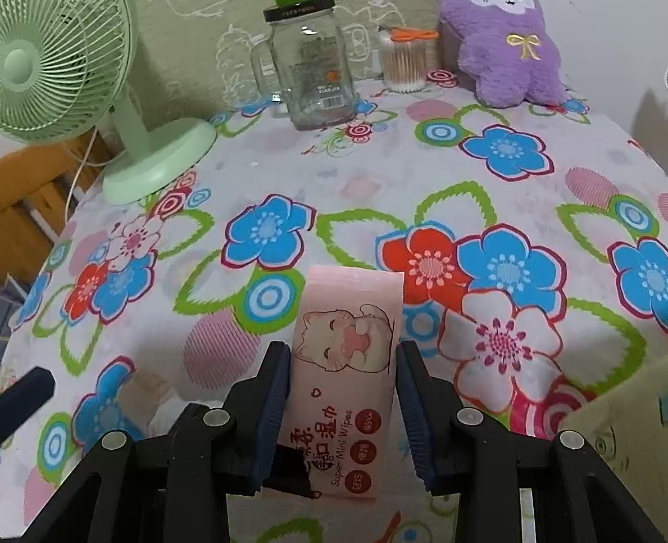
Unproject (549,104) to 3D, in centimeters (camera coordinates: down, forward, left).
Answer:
(-19.2, 30.9, -24.8)

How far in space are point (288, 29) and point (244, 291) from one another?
24.8cm

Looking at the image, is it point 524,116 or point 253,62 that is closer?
point 524,116

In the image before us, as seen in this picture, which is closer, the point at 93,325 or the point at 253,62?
the point at 93,325

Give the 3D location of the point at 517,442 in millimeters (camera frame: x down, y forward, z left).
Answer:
(43, 70, -45)

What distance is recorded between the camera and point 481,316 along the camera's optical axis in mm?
176

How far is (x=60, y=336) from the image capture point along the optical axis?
0.765ft

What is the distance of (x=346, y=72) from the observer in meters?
0.31

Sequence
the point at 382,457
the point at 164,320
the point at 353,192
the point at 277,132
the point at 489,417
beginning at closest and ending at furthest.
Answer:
the point at 489,417 < the point at 382,457 < the point at 164,320 < the point at 353,192 < the point at 277,132

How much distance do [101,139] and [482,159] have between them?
56.6 centimetres

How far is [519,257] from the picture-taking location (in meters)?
0.20

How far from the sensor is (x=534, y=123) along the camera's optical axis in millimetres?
289

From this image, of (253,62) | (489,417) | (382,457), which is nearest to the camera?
(489,417)

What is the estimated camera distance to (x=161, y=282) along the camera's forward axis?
24.7cm

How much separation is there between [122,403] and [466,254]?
229 millimetres

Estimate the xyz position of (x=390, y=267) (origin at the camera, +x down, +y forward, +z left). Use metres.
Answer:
(-0.003, 0.211, -0.035)

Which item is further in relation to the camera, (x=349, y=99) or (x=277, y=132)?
(x=277, y=132)

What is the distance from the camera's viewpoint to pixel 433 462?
67 millimetres

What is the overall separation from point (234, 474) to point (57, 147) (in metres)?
0.60

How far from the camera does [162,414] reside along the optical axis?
0.16 m

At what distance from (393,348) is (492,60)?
13.31 inches

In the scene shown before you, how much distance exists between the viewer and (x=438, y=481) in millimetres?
64

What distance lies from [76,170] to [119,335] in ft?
1.35
